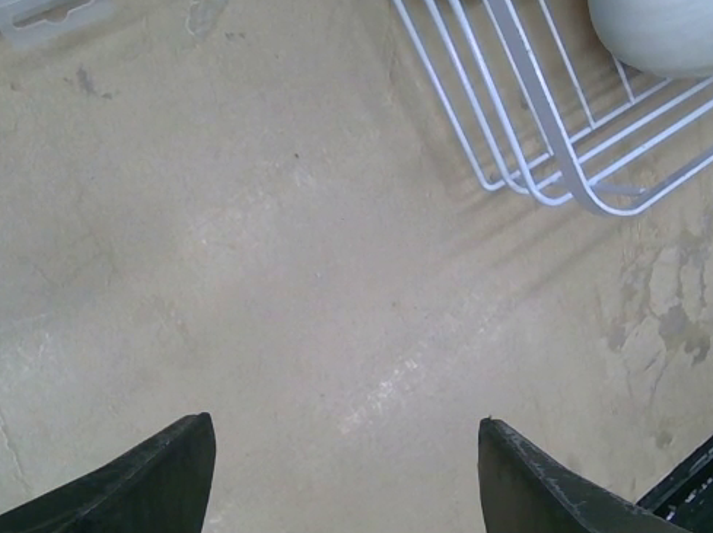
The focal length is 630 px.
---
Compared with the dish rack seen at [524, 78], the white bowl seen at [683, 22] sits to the right in the photo.
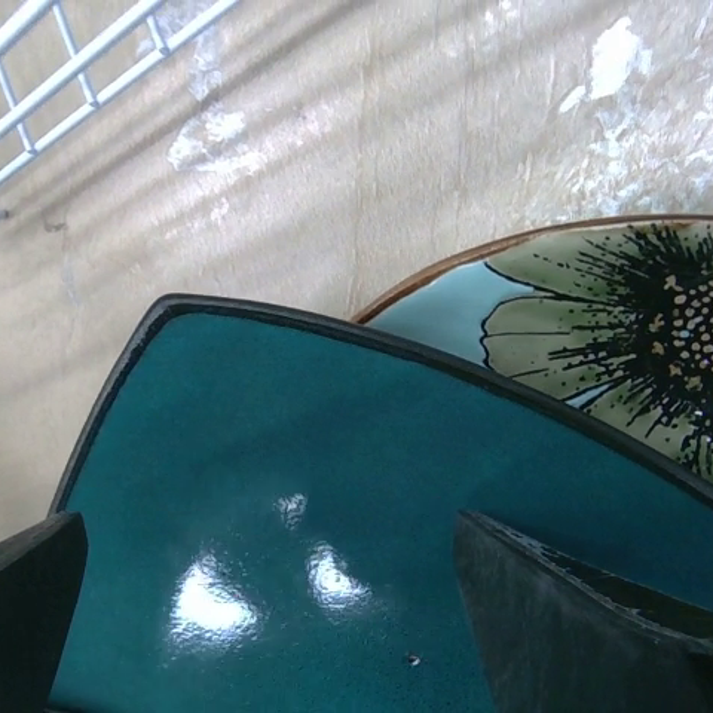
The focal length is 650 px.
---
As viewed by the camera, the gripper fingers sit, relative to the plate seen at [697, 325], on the left.
